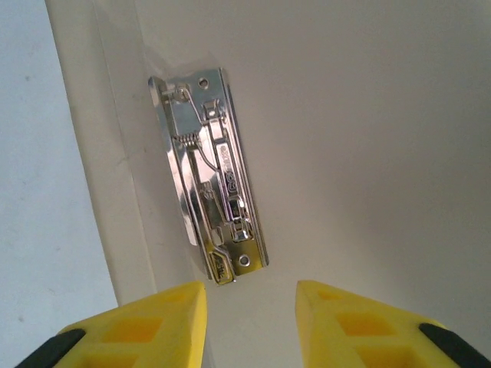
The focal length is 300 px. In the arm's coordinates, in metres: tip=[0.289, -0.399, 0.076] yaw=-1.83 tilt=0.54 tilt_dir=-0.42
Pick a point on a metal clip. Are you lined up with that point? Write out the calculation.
Metal clip: at (210, 180)
Spot straight below the gripper: (240, 265)
Gap right in the picture ≈ -0.015 m
Gap up in the picture ≈ 0.041 m
Picture right, in the arm's axes = (cos(yaw), sin(yaw)) = (cos(-1.83), sin(-1.83)) = (-0.256, -0.967)
Picture up, in the arm's axes = (-sin(yaw), cos(yaw)) = (0.967, -0.256)
Move = gap right × picture right + gap up × picture up = -0.015 × (-0.256, -0.967) + 0.041 × (0.967, -0.256) = (0.043, 0.004) m
Goal = tip + move = (0.289, -0.399) + (0.043, 0.004) = (0.332, -0.395) m
Length of the move = √(0.043² + 0.004²) = 0.043 m
Lined up (within 0.02 m)? 0.043 ≥ 0.02, so no
